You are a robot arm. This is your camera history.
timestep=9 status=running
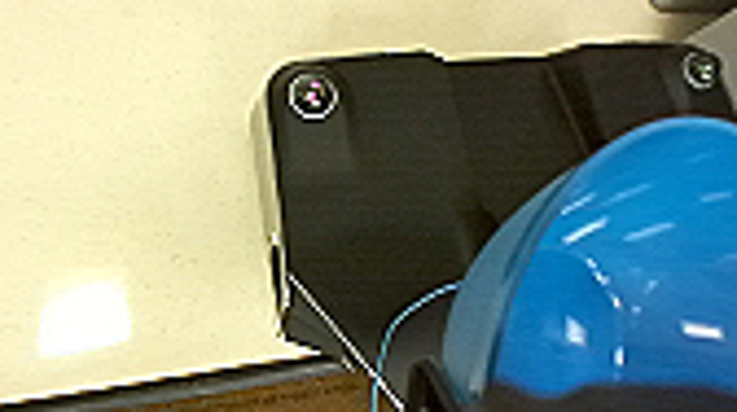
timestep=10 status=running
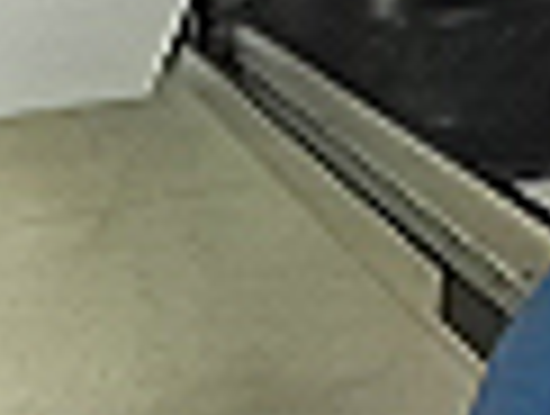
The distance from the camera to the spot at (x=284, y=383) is 95.6 cm.
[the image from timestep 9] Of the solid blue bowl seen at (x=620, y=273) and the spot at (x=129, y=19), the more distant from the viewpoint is the spot at (x=129, y=19).
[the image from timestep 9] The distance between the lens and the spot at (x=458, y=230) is 43.3 cm.
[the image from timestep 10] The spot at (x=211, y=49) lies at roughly 72.0 cm from the camera.
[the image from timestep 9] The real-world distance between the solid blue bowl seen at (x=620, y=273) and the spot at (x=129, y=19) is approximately 87.7 cm.
